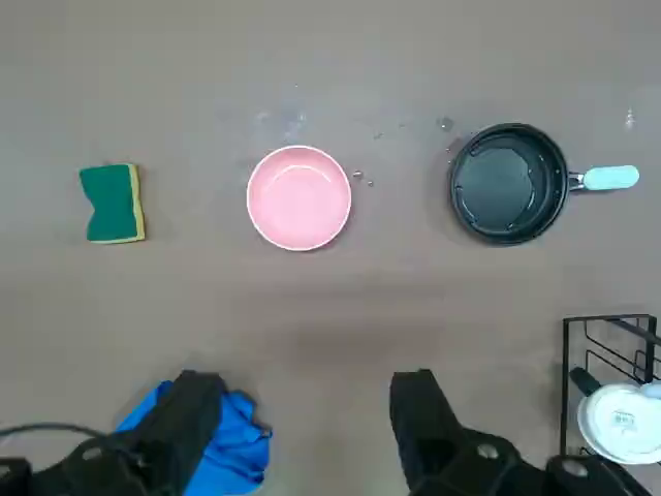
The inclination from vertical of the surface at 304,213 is 84 degrees.
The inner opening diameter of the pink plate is 12 cm.
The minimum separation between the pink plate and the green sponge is 15 cm.
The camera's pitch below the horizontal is 84 degrees.
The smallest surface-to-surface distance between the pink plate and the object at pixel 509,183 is 14 cm.
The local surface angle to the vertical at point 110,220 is 85 degrees.
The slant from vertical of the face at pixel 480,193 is 87 degrees.
